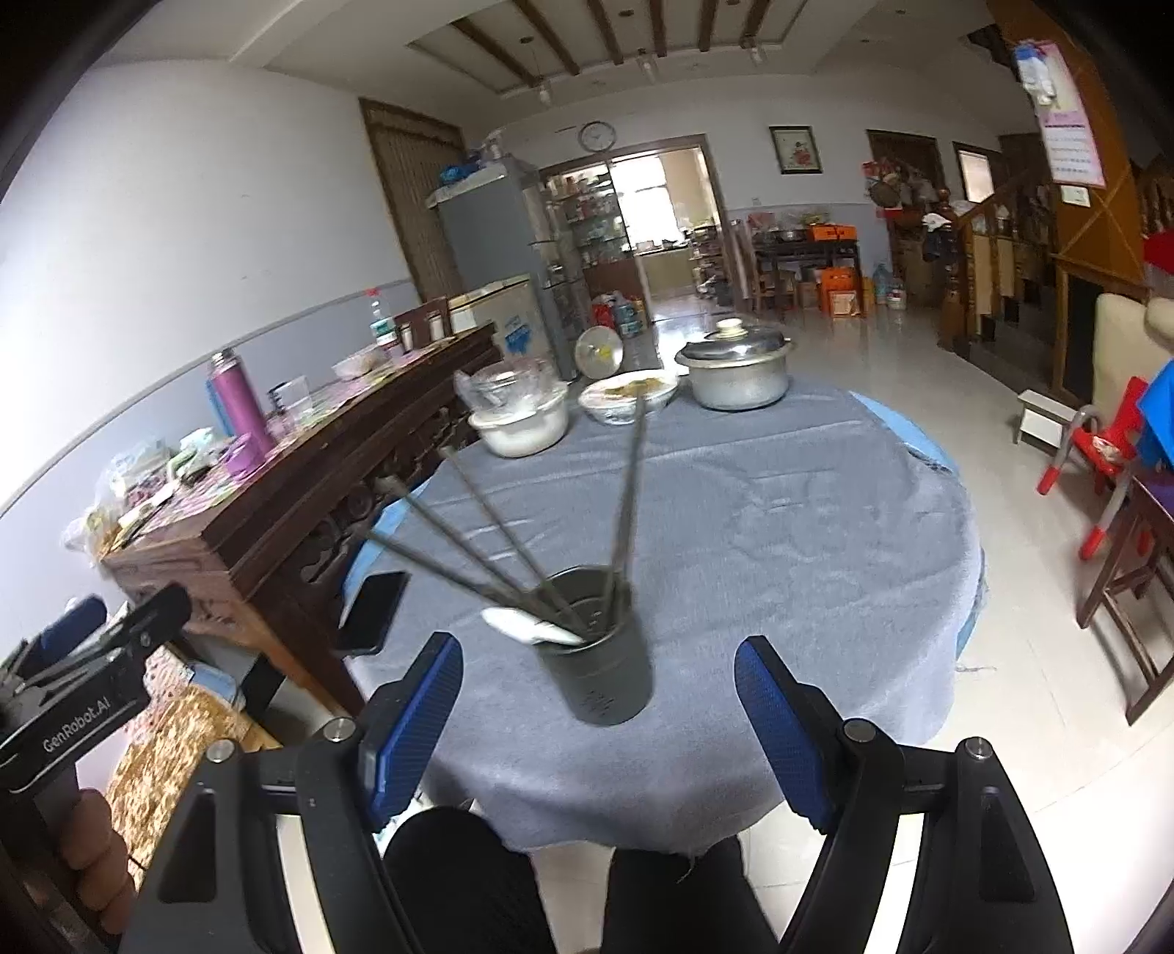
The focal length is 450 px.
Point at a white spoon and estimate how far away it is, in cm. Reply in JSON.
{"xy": [507, 621], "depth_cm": 27.2}
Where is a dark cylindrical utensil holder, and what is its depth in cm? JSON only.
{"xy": [605, 677], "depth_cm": 28.3}
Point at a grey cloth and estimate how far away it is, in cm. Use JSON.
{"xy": [792, 521], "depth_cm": 45.7}
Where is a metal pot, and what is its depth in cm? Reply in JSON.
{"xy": [739, 362], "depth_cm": 64.9}
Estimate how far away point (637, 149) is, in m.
3.449
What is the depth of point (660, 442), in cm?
69.3
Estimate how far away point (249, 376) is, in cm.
128.7
